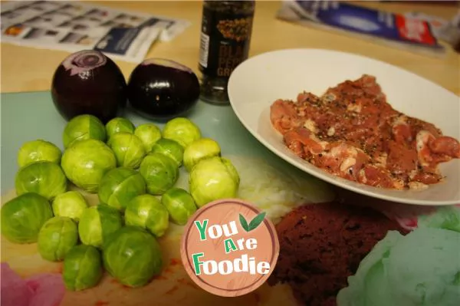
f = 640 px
- the green brussels sprout at (133, 256) → the surface at (429, 260) length: 20.7 centimeters.
- measured depth of the green brussels sprout at (133, 256): 40.6 centimeters.
- closer to camera (the surface at (228, 260) vs the small purple onion at (89, 86)): The surface at (228, 260).
